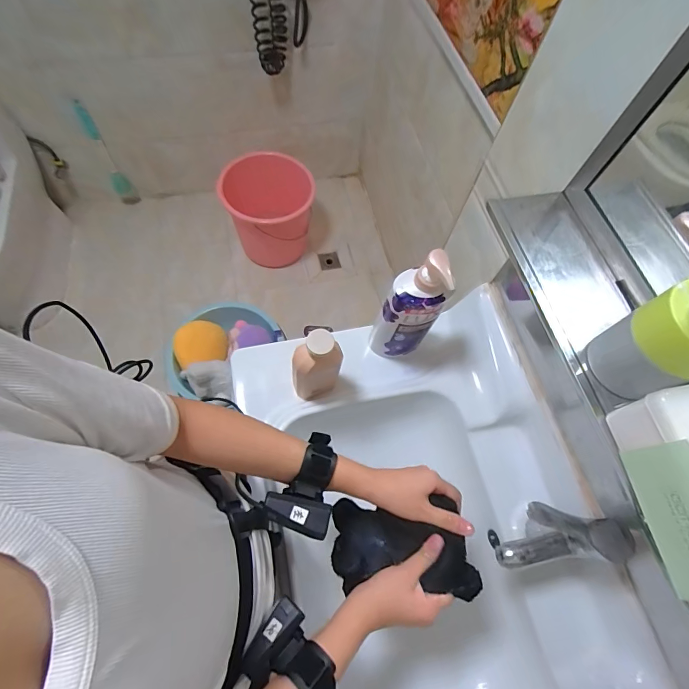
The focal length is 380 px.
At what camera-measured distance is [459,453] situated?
0.634 metres

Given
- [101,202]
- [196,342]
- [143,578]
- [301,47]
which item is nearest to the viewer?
[143,578]

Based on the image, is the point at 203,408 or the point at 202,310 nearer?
the point at 203,408

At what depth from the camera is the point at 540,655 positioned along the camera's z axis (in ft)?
1.777

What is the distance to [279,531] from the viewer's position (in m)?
0.483

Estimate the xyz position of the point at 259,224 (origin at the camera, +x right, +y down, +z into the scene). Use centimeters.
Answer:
(-28.6, -40.5, 127.1)

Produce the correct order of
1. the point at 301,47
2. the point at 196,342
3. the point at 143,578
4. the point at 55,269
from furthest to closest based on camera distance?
1. the point at 55,269
2. the point at 301,47
3. the point at 196,342
4. the point at 143,578

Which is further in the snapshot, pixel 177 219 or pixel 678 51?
pixel 177 219

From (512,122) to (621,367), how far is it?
41.6 centimetres

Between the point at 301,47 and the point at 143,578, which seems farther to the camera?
the point at 301,47

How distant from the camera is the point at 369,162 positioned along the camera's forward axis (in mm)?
1697

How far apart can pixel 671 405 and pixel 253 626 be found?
44.1 cm

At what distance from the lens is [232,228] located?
1.553 meters

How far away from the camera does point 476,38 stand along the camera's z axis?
2.592ft

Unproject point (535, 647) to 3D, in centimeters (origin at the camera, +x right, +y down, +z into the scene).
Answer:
(27.8, 43.9, 55.0)

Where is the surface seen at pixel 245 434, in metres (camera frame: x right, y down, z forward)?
(-0.101, 0.092, 0.386)

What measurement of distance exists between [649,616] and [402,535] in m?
0.382

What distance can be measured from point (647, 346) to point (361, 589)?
1.204ft

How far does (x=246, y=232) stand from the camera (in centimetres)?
130.6

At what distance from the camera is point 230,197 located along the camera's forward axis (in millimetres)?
1476

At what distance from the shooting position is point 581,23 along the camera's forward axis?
445 millimetres

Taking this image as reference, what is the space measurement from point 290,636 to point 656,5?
2.475ft

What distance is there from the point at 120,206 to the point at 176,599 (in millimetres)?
1798
